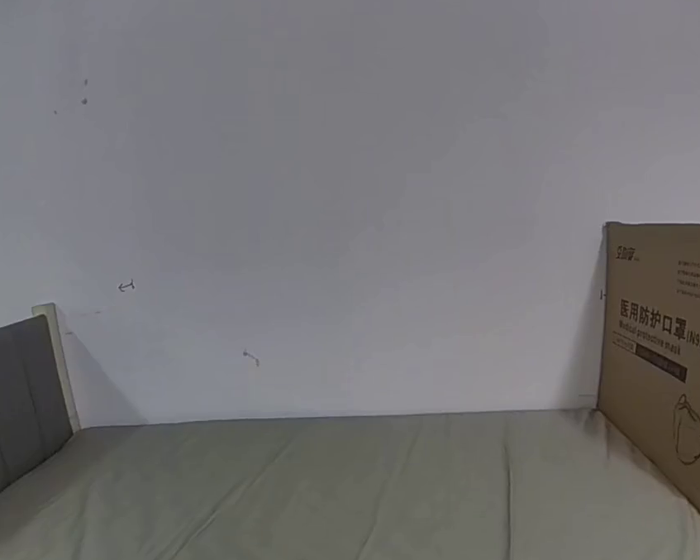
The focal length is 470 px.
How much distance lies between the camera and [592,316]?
3.686 feet

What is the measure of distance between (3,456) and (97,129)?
2.888 ft

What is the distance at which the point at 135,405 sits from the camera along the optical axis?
1221mm

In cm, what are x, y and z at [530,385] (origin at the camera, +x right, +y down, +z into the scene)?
(47.3, 25.6, 114.4)

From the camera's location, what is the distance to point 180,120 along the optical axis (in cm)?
115.1

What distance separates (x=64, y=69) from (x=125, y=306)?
747 millimetres

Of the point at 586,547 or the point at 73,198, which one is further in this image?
the point at 73,198

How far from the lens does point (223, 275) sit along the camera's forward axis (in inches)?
46.37

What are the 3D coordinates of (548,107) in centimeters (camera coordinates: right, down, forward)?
(47.7, -45.2, 108.1)

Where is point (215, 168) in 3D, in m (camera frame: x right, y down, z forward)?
(-0.333, -0.293, 1.157)

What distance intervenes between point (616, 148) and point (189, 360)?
124.4cm

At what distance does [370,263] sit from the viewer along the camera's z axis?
1150 millimetres

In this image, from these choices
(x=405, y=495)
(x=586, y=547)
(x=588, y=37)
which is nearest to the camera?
(x=586, y=547)

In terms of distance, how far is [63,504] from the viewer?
2.452ft

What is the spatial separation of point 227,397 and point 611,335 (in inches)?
40.08

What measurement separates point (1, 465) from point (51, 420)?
240 millimetres

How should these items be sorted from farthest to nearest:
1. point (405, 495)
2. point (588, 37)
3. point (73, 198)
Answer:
1. point (73, 198)
2. point (588, 37)
3. point (405, 495)

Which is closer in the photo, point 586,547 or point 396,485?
point 586,547

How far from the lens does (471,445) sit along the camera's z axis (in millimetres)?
941

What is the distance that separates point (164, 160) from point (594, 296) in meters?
1.15

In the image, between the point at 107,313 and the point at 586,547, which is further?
the point at 107,313

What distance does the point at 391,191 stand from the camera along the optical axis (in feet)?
3.72

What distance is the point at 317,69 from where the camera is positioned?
1116mm
